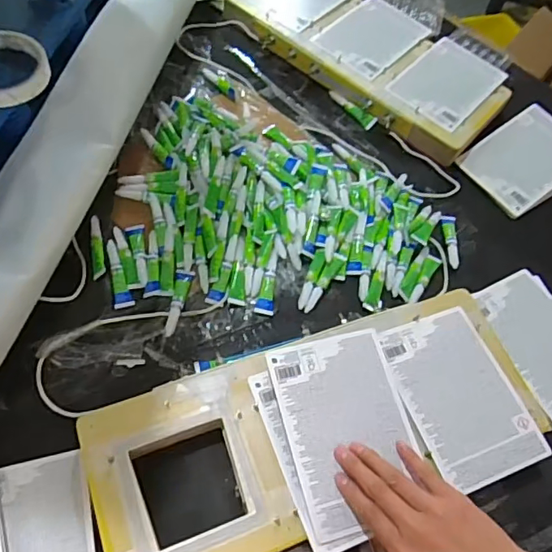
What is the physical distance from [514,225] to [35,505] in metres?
0.633

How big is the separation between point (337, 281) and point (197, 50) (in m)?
0.424

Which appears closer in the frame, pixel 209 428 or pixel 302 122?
pixel 209 428

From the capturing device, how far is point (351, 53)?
77.0cm

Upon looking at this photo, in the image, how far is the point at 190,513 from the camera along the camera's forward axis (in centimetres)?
48.6

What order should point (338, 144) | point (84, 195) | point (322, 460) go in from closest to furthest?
point (322, 460)
point (84, 195)
point (338, 144)

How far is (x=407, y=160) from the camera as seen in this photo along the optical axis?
73.8cm

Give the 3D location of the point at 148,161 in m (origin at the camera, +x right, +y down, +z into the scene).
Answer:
(-0.160, -0.143, 0.664)

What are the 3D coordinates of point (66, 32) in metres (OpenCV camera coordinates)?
(-0.224, -0.259, 0.567)

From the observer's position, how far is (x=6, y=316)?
48.2cm

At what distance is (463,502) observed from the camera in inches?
16.80

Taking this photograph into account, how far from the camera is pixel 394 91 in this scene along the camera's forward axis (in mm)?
742

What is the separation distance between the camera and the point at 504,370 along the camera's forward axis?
548 mm

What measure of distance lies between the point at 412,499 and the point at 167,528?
0.718 feet

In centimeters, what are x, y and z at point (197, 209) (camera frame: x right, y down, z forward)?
(-9.0, -7.6, 61.5)

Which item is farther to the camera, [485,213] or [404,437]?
[485,213]

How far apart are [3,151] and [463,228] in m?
0.542

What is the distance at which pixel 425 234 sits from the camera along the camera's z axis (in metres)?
0.648

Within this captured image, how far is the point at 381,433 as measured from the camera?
0.488 meters

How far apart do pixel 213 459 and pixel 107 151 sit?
0.345m

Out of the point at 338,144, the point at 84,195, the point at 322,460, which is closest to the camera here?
the point at 322,460

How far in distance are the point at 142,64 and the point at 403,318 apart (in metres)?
0.424

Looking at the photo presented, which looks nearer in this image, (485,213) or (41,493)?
(41,493)
